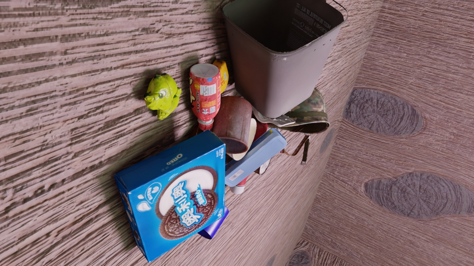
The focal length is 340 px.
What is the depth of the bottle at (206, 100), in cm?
67.7
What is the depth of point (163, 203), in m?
0.642
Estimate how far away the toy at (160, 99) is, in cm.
58.0
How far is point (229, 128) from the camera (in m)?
0.722
